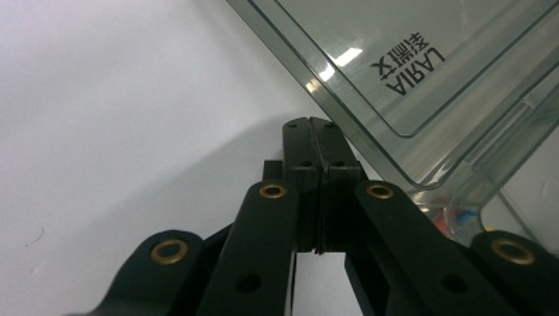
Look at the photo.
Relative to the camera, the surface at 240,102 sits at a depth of eleven centimetres.
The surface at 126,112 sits ten centimetres from the camera.
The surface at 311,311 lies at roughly ten centimetres from the camera.
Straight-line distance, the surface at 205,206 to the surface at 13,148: six centimetres.
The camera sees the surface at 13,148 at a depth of nine centimetres.
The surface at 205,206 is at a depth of ten centimetres.
